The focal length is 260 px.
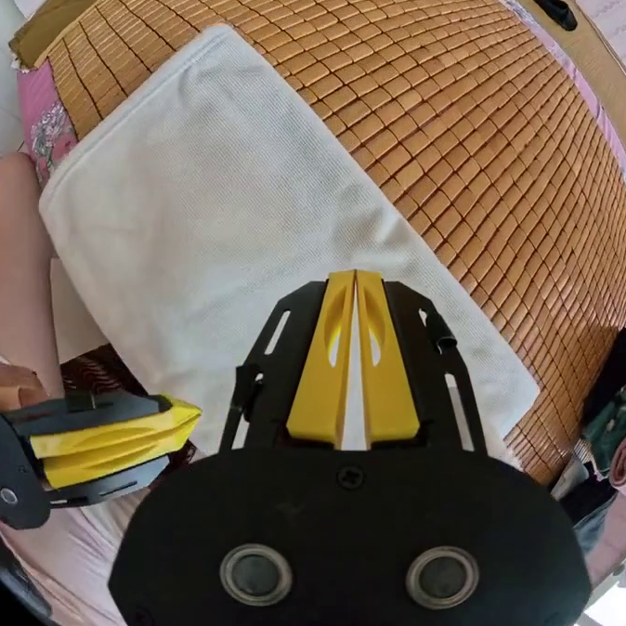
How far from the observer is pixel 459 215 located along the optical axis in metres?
0.248

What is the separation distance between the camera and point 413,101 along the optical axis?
223 millimetres

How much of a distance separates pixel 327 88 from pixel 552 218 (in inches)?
14.55

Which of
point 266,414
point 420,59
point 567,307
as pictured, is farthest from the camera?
point 567,307

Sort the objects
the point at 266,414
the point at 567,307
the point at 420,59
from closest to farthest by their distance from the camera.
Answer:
1. the point at 266,414
2. the point at 420,59
3. the point at 567,307

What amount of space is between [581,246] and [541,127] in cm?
21.8

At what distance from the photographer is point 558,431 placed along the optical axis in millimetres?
326

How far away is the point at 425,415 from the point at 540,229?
380mm

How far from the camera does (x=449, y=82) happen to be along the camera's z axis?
0.218 metres

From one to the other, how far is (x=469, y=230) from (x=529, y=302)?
0.474ft

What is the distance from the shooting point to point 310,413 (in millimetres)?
68

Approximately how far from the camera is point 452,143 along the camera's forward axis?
0.773 ft

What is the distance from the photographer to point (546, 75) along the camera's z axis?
0.213 metres

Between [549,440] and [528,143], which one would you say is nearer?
[528,143]

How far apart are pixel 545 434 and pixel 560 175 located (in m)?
0.460

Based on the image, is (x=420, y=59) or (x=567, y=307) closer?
(x=420, y=59)

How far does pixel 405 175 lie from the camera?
0.237 m

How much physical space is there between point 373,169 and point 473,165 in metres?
0.139

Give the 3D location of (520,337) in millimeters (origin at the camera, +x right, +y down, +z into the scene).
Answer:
(274, 44, 275)

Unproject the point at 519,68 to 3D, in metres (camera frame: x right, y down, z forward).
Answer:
(0.348, -0.416, 0.212)

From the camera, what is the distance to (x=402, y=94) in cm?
22.1

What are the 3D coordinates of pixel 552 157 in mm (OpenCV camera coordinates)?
(382, -239, 244)
